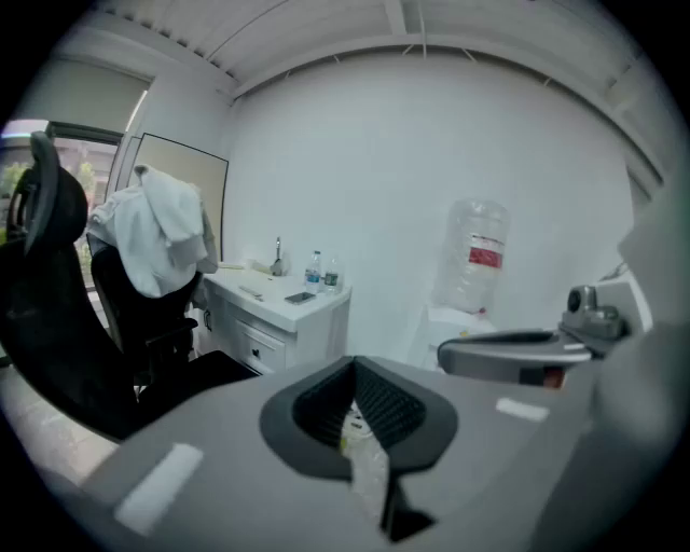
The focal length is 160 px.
| the spot at pixel (x=472, y=274) camera range | 20.3in |
| pixel of the dispenser | (x=458, y=322) |
| measured depth of the spot at pixel (x=322, y=256) | 31.8in |
